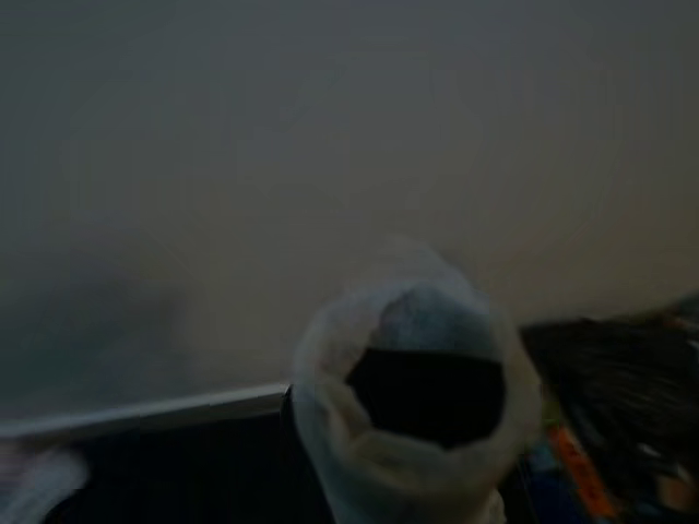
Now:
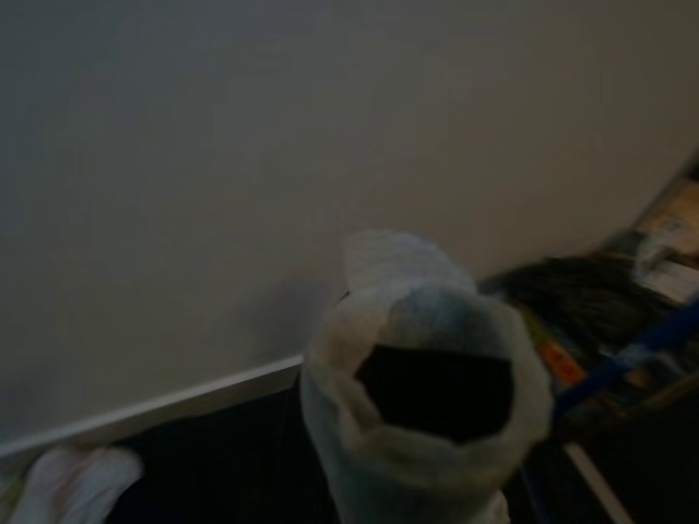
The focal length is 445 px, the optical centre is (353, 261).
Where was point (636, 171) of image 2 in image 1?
out of view
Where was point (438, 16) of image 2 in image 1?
[348, 61]
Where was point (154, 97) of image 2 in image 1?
[4, 158]
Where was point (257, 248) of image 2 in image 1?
[185, 301]
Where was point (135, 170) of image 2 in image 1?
[13, 227]
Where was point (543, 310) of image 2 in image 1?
[560, 387]
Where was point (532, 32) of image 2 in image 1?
[499, 74]
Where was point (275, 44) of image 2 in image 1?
[132, 100]
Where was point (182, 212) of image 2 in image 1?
[84, 266]
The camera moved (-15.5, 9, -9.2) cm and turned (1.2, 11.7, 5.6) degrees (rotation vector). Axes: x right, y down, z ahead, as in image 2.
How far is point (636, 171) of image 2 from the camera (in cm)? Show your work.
In image 1: out of view, so can't triangulate
Depth by eye ≈ 77.5 cm
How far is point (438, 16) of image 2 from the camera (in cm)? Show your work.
In image 1: (348, 61)
Lens distortion: small
With the camera's turn undone = (348, 61) rotated by (-1.2, -11.7, -5.6) degrees = (237, 73)
Parallax in x = 237 − 438 = -201 px
Pixels from centre = 237 − 353 = -116 px
Depth = (focal length × move right − pixels from centre × move ahead) / parallax = (445 × (-15.5) − (-116) × (-9.2)) / (-201) = (-6897.5 − 1067.2) / (-201) = -7964.7 / (-201) = 39.6 cm
